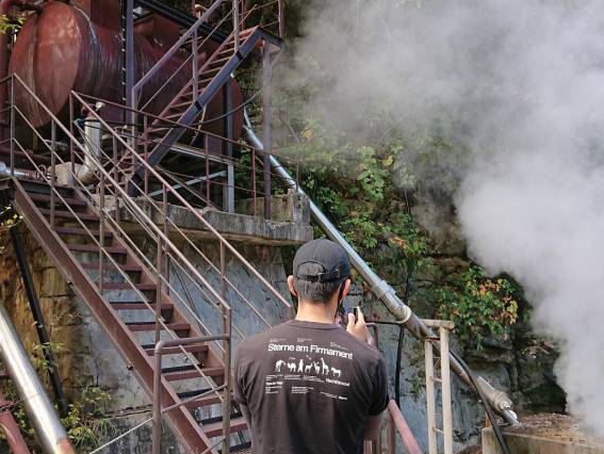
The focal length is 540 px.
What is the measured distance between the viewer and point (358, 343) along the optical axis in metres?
1.74

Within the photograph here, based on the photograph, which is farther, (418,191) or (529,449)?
(418,191)

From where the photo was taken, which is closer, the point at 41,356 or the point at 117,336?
the point at 117,336

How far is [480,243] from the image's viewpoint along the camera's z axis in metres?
11.1

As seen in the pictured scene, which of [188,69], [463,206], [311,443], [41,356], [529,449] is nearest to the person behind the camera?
[311,443]

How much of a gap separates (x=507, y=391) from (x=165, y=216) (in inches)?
350

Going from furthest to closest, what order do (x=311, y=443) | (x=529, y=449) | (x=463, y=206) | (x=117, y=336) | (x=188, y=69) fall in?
(x=463, y=206)
(x=188, y=69)
(x=529, y=449)
(x=117, y=336)
(x=311, y=443)

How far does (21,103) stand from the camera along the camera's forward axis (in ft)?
27.8

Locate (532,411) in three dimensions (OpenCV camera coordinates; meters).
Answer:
(5.02, 4.03, 11.18)

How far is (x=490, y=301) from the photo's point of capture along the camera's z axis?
1055 cm

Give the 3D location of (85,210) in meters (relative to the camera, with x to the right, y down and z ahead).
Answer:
(-2.40, -0.17, 6.17)

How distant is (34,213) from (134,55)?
3857 millimetres

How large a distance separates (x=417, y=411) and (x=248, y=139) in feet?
20.6

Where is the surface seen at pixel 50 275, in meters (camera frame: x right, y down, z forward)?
(-2.71, 0.54, 6.00)

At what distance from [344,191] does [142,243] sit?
5325 mm

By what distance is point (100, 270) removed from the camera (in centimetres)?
507

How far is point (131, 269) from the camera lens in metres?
5.54

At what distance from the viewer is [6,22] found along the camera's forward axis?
7.38 m

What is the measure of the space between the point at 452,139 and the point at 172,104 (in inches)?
227

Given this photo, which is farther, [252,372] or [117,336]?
[117,336]

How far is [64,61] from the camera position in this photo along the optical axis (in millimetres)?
7801

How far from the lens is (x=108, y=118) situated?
25.5ft

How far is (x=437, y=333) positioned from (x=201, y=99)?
17.6 ft
